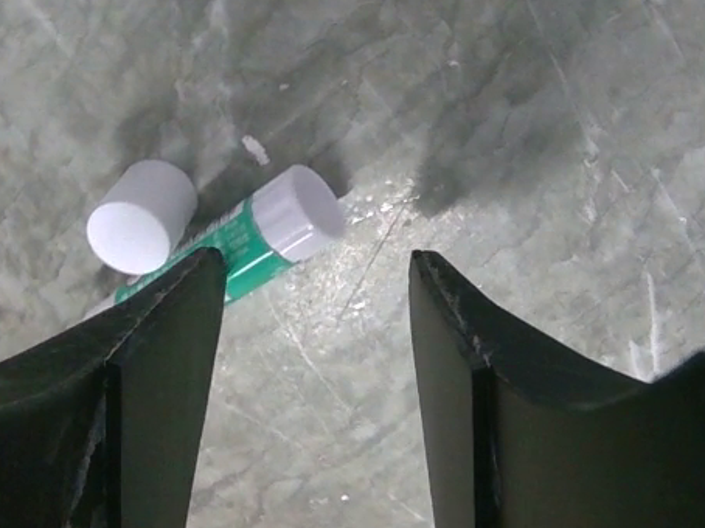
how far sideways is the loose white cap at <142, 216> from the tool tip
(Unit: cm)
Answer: Left: 3.9 centimeters.
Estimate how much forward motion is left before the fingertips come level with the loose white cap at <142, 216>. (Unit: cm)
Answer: 0.7 centimeters.
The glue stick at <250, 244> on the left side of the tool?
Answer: Yes.
